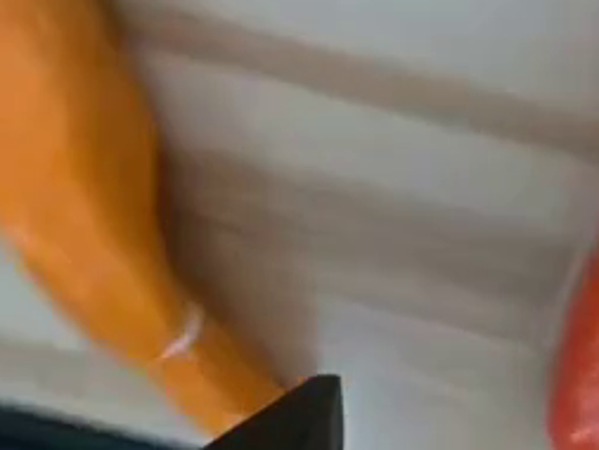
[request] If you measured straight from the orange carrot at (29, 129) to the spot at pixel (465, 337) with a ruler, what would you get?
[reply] 3.7 inches
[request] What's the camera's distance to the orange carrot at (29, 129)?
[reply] 5.3 inches
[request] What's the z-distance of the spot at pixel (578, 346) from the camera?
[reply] 5.6 inches
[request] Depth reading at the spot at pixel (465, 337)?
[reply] 6.6 inches
